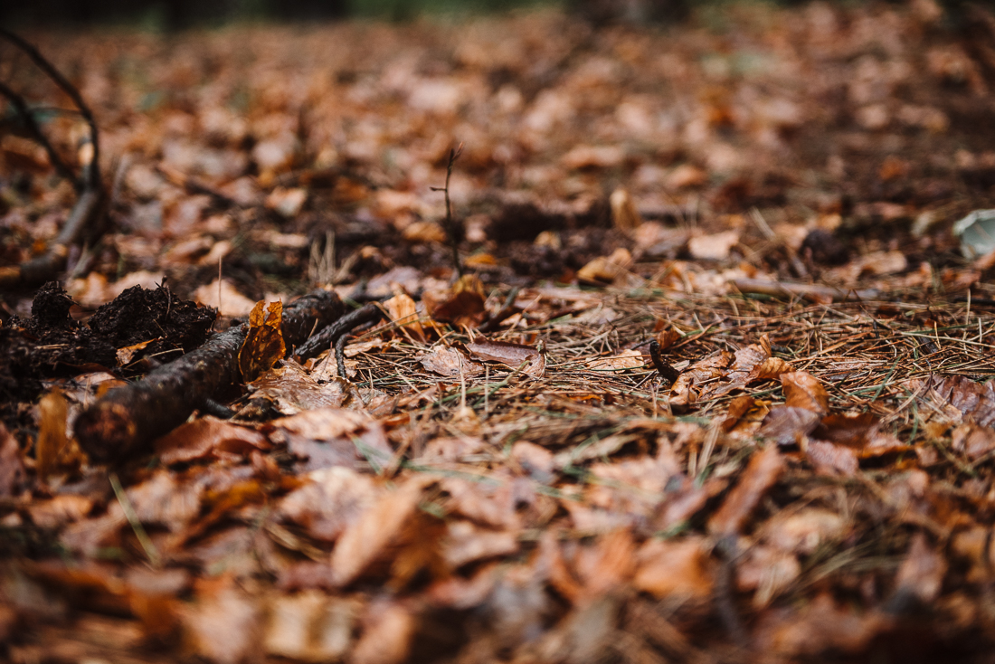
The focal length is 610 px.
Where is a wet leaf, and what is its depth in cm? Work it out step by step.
Position in the image: (747, 492)
Opposite edges: (717, 534), (777, 451)
Span in the image = √((777 - 717)² + (534 - 451)²) = 102 px
Physical span ≈ 4.8 cm
Distance from the camera = focal length × physical span / span in the image = 610 × 4.8 / 102 = 28.7 cm
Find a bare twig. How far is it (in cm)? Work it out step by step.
Position in the image: (449, 211)
Opposite edges: (450, 148), (458, 276)
Span in the image = √((458 - 450)² + (276 - 148)²) = 128 px
Physical span ≈ 9.9 cm
Distance from the camera = focal length × physical span / span in the image = 610 × 9.9 / 128 = 47.2 cm
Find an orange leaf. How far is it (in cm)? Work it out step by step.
Position in the image: (261, 340)
Opposite edges: (250, 382), (274, 301)
Span in the image = √((274 - 250)² + (382 - 301)²) = 84 px
Physical span ≈ 5.3 cm
Distance from the camera = focal length × physical span / span in the image = 610 × 5.3 / 84 = 38.5 cm
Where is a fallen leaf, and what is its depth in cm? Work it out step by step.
Position in the image: (207, 441)
Opposite edges: (156, 446), (265, 436)
Span in the image = √((265 - 156)² + (446 - 436)²) = 109 px
Physical span ≈ 5.8 cm
Distance from the camera = focal length × physical span / span in the image = 610 × 5.8 / 109 = 32.5 cm
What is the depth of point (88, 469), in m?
0.305
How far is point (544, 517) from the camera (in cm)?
28.4
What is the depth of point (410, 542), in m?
0.255
